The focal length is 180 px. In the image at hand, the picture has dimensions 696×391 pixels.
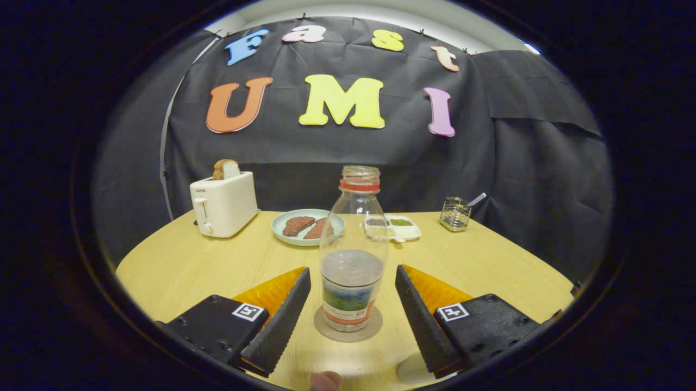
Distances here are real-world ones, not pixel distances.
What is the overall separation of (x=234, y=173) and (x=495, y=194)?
50.80 inches

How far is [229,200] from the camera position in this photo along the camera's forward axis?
36.1cm

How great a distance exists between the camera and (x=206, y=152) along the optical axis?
0.529 metres

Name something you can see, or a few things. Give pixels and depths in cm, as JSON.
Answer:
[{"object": "worktop", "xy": [489, 260], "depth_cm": 31.4}, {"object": "round coaster", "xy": [349, 335], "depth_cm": 15.4}]

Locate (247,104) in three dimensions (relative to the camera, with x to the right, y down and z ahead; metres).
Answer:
(-0.437, -0.466, 0.532)

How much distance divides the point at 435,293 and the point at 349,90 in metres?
0.806

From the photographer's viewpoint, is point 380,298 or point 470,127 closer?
point 380,298

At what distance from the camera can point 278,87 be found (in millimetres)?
546

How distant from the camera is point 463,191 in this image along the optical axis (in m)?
0.841

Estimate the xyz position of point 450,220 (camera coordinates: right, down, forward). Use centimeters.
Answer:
(30.6, 6.6, 49.7)

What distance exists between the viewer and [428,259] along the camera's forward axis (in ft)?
1.076

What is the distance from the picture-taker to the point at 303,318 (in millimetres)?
174

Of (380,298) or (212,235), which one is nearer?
(380,298)

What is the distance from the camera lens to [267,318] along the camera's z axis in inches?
2.60

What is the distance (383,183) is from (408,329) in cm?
63.3

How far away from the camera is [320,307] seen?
0.652 feet

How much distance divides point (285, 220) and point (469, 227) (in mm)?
586

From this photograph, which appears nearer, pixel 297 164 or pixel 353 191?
pixel 353 191
